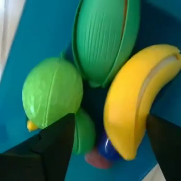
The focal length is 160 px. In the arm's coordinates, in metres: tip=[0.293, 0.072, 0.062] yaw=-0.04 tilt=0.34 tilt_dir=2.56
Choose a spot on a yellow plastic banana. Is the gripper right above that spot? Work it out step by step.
Yellow plastic banana: at (136, 100)
Going straight down, the gripper lands at: (111, 120)
Error right in the picture ≈ 0.015 m
Error up in the picture ≈ 0.015 m
Picture right, in the arm's axes = (cos(yaw), sin(yaw)) = (cos(-0.04), sin(-0.04)) = (0.999, -0.040)
Picture up, in the arm's axes = (-sin(yaw), cos(yaw)) = (0.040, 0.999)
Move = error right × picture right + error up × picture up = 0.015 × (0.999, -0.040) + 0.015 × (0.040, 0.999) = (0.016, 0.014) m
Target = tip + move = (0.293, 0.072) + (0.016, 0.014) = (0.309, 0.086) m
Length of the move = √(0.016² + 0.014²) = 0.021 m
Lined up (within 0.02 m)? 0.021 ≥ 0.02, so no
